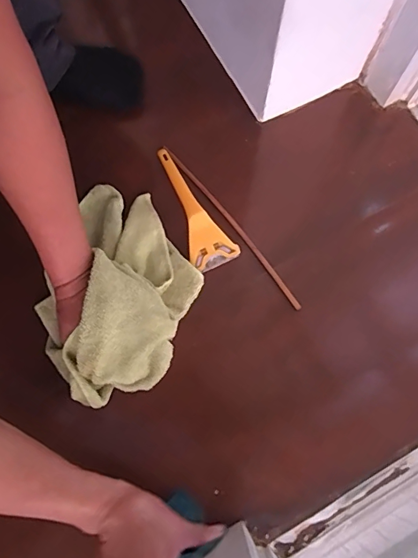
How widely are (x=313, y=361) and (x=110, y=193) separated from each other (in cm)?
30.7

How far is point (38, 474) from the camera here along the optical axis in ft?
1.177

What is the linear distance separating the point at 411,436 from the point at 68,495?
34.2 centimetres

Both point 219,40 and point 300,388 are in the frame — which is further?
point 219,40

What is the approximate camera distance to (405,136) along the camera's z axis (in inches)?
20.59

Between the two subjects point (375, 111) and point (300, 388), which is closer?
point (300, 388)

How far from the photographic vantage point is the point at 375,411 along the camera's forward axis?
455 mm

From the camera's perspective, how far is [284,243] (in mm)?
536

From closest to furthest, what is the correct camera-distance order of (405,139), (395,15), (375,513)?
(375,513) → (395,15) → (405,139)

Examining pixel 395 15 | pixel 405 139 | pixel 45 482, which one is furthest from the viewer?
pixel 405 139

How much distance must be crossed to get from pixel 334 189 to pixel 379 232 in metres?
0.076

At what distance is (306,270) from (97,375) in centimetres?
27.5

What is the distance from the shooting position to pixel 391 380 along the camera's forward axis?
18.33 inches

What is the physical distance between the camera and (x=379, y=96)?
532 mm

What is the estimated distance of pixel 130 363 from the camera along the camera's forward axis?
0.415 meters

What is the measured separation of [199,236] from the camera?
1.576 feet

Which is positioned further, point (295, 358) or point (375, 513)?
point (295, 358)

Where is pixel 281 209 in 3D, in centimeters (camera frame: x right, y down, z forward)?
(9.4, -9.0, 54.7)

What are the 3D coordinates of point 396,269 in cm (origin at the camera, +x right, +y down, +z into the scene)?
(22.0, -1.1, 49.6)

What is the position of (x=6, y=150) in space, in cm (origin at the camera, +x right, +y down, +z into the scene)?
(-16.3, -10.3, 34.0)

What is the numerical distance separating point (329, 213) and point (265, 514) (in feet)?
1.128

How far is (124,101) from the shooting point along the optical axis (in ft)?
1.741

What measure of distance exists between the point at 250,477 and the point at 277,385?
10.0 cm
